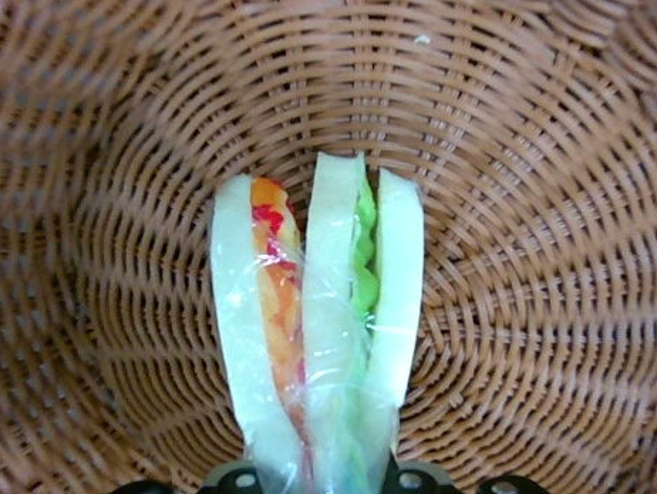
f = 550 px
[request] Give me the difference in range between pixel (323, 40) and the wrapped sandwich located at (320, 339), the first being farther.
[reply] 28 mm
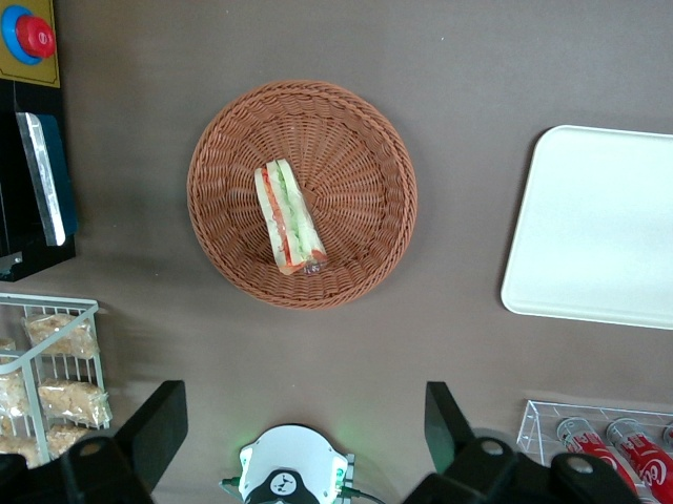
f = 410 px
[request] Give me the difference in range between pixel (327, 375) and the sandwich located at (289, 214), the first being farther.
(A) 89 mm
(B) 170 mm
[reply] B
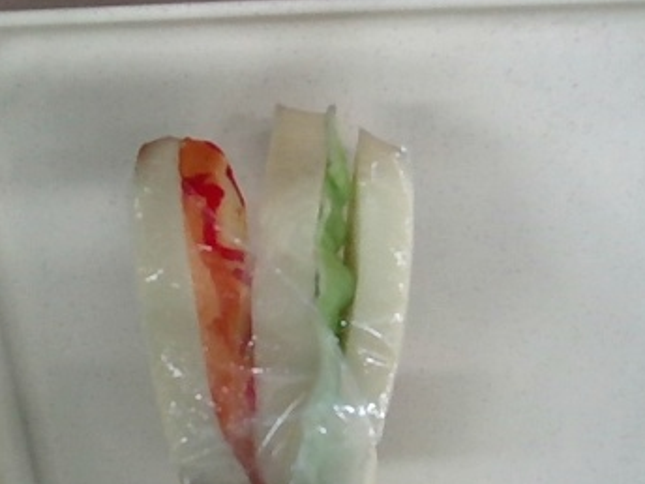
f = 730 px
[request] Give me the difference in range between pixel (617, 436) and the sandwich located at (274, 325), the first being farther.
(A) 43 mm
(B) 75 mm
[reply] B
